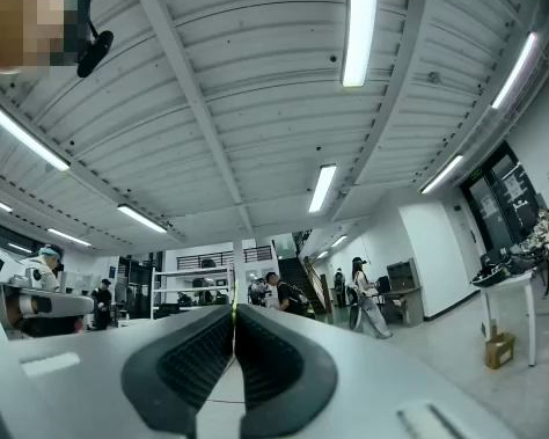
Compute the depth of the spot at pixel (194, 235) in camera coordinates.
4479 mm.
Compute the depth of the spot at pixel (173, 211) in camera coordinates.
3139 mm.
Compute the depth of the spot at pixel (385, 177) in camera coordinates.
3452 mm.
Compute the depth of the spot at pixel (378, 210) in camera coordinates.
4380 mm.
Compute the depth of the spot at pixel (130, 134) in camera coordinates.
1477 mm.
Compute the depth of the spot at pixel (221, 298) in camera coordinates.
3695 mm.
